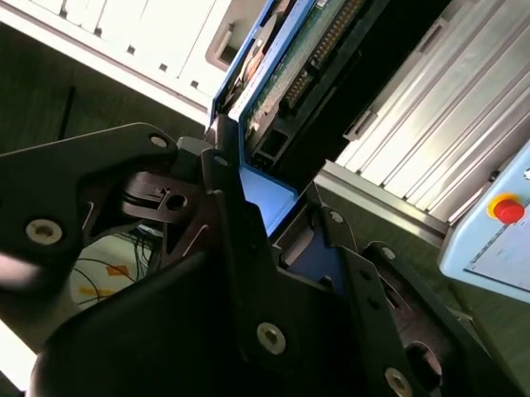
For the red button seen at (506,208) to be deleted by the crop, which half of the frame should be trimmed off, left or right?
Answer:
right
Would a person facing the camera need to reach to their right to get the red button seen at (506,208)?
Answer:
no
